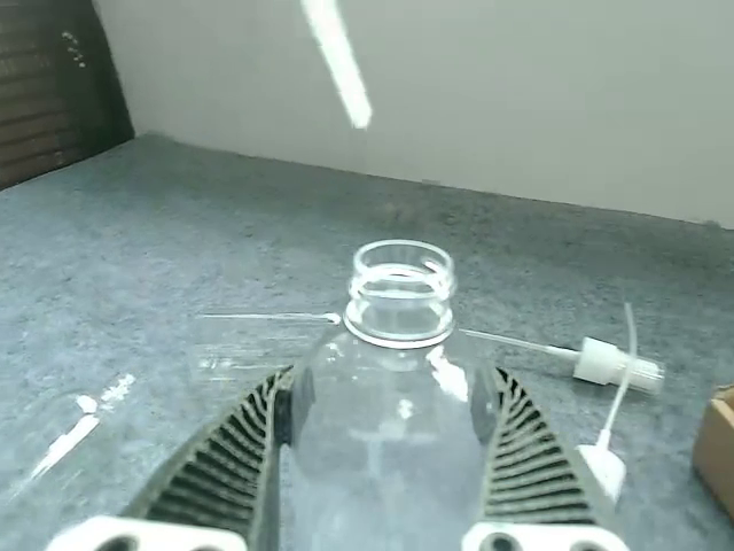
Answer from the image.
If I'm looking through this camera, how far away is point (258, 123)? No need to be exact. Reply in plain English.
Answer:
That's 0.61 metres.
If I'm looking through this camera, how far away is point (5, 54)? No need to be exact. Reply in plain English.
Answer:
That's 0.57 metres.
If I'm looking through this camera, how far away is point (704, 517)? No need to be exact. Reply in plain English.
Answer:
That's 0.21 metres.
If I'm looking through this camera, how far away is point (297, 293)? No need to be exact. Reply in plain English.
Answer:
That's 0.38 metres.
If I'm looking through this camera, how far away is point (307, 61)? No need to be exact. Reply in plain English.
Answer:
That's 0.53 metres.
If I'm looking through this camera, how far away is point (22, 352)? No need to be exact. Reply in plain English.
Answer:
That's 0.35 metres.
